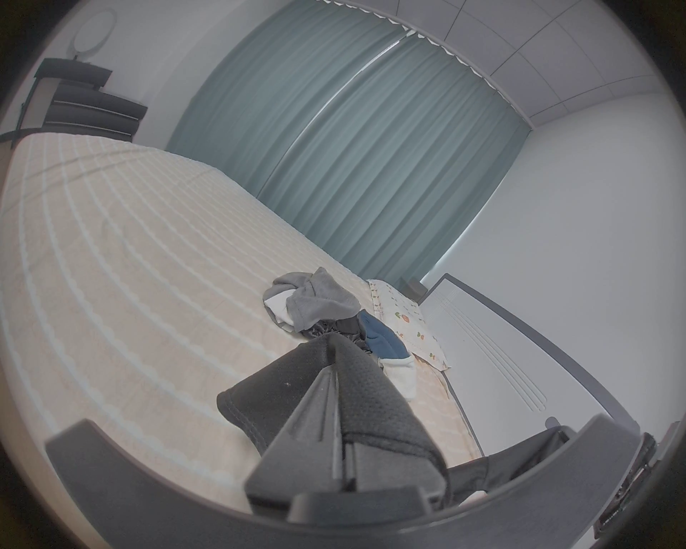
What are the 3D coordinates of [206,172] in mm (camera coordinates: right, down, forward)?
(-890, -663, 949)

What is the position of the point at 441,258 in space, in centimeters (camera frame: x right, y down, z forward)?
(93.0, -14.3, 160.7)

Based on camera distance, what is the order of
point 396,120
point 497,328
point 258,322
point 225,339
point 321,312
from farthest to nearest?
point 396,120 > point 497,328 > point 321,312 > point 258,322 > point 225,339

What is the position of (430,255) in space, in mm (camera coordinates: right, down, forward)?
(824, -177, 1636)

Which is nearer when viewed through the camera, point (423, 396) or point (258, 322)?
point (258, 322)

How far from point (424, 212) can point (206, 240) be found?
161.9cm

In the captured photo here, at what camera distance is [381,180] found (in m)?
1.477

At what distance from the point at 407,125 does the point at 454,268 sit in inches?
51.51

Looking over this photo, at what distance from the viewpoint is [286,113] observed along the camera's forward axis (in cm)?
134.3

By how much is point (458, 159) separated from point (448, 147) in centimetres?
14.2

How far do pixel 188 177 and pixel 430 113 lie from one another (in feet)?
6.345

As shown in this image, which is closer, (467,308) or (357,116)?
(467,308)

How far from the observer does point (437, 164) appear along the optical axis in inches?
54.93

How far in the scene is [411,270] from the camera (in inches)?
66.70

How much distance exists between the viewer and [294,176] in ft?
4.949

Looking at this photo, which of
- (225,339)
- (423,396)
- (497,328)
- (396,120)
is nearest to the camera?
(225,339)

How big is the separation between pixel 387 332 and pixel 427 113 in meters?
1.902

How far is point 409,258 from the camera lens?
1665 mm

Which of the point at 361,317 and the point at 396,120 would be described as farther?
the point at 396,120

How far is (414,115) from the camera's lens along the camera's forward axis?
1.279 m

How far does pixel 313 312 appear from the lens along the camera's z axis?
0.419 m

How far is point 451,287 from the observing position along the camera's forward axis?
1.179 metres

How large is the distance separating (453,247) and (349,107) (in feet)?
5.185
